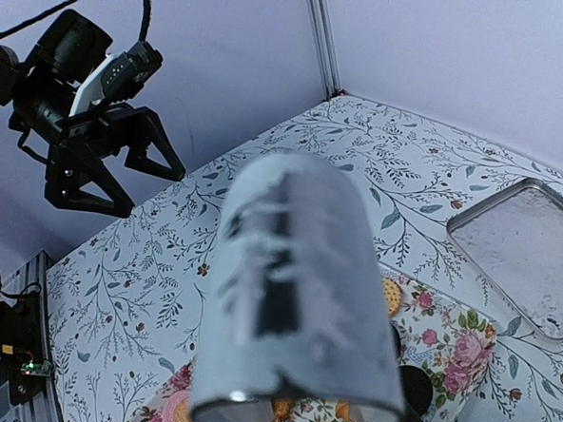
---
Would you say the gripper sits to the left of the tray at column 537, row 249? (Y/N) Y
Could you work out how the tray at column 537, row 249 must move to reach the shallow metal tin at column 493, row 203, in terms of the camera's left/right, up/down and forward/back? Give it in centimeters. 2.4 left, then 5.4 up, then 6.2 forward
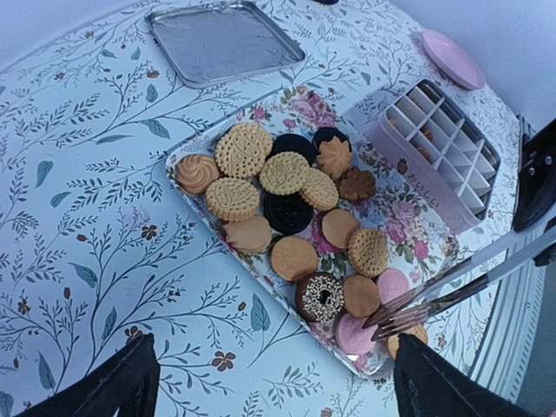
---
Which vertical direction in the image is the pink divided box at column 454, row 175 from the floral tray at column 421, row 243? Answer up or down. up
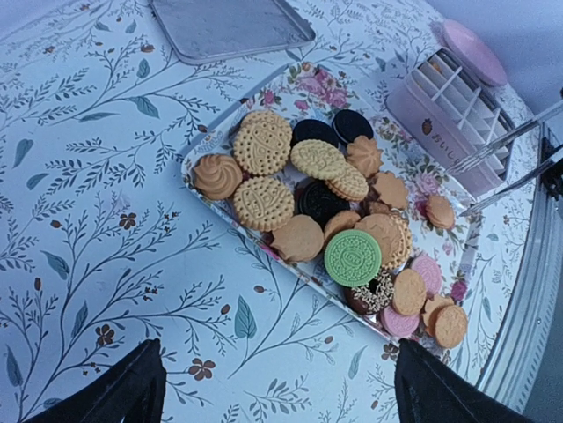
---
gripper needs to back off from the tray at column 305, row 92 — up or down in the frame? down
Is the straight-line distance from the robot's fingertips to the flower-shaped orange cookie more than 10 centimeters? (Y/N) Y
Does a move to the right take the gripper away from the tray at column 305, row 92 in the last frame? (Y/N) N
